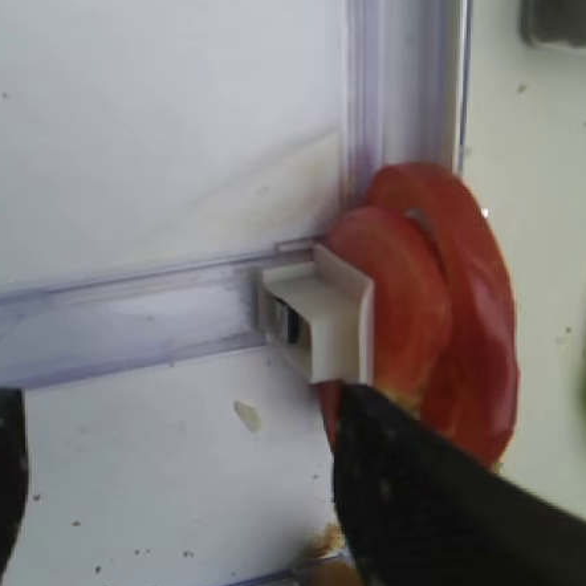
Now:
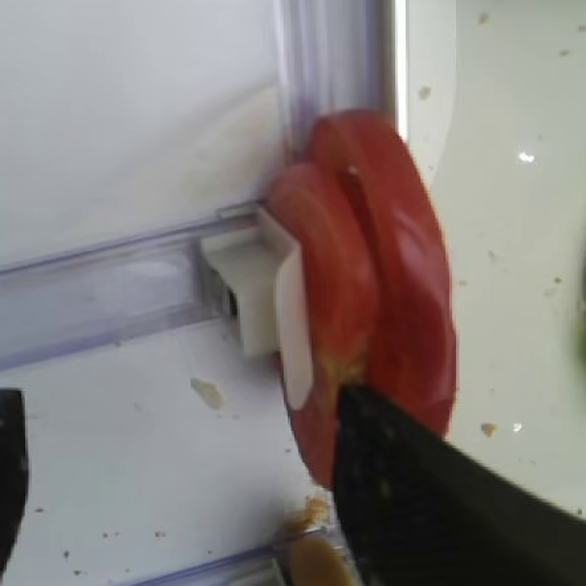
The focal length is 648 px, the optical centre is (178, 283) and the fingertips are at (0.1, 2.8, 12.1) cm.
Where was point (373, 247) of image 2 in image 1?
[446, 286]
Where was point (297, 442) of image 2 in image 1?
[329, 468]
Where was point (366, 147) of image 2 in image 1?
[439, 196]
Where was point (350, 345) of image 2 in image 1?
[418, 374]
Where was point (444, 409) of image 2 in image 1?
[502, 440]
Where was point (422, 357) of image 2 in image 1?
[486, 391]
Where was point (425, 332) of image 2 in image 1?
[490, 368]
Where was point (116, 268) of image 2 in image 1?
[176, 292]
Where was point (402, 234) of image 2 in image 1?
[474, 276]
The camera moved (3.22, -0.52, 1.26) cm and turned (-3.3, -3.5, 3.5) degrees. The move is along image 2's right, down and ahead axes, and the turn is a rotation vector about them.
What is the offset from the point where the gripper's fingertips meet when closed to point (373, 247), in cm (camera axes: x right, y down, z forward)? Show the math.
In image 1: (446, 286)
Lens distortion: small
Without the rotation = (446, 286) rotated by (3.3, 3.5, -3.5) degrees = (493, 230)
Shift in x = 493 - 373 = 120 px
Pixels from centre = 493 - 178 = 315 px
Depth = (focal length * move right - pixels from centre * move ahead) / shift = (648 * 3.22 - 315 * 1.26) / 120 = (2086.56 - 396.9) / 120 = 1689.66 / 120 = 14.1 cm
Right of the camera = (x - centre x) * depth / focal length = (373 - 178) * 14.1 / 648 = 4.2 cm
Down from the camera = (y - centre y) * depth / focal length = (247 - 283) * 14.1 / 648 = -0.8 cm
Offset = (right, down, depth) - fingertips = (4.2, -0.8, 14.1) - (0.1, 2.8, 12.1) = (4.1, -3.6, 2.0) cm
Is that point where the fingertips would close? no
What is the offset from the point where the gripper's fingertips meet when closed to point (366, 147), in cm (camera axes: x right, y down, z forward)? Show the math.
In image 1: (439, 196)
Lens distortion: small
Without the rotation = (439, 196) rotated by (3.3, 3.5, -3.5) degrees = (482, 137)
Shift in x = 482 - 366 = 116 px
Pixels from centre = 482 - 178 = 304 px
Depth = (focal length * move right - pixels from centre * move ahead) / shift = (648 * 3.22 - 304 * 1.26) / 116 = (2086.56 - 383.04) / 116 = 1703.52 / 116 = 14.7 cm
Right of the camera = (x - centre x) * depth / focal length = (366 - 178) * 14.7 / 648 = 4.3 cm
Down from the camera = (y - centre y) * depth / focal length = (147 - 283) * 14.7 / 648 = -3.1 cm
Offset = (right, down, depth) - fingertips = (4.3, -3.1, 14.7) - (0.1, 2.8, 12.1) = (4.2, -5.9, 2.6) cm
Is that point where the fingertips would close? no
